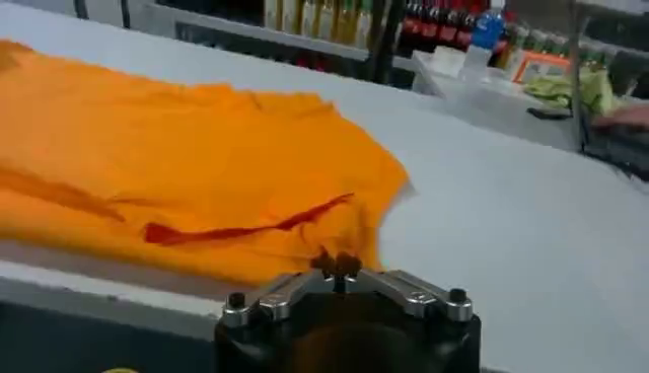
the surface at <348, 68> depth estimate: 152.2 centimetres
camera range to the surface at <502, 226>: 33.4 centimetres
the surface at <28, 121> range from camera: 33.6 centimetres
the surface at <234, 97> observed depth: 47.0 centimetres
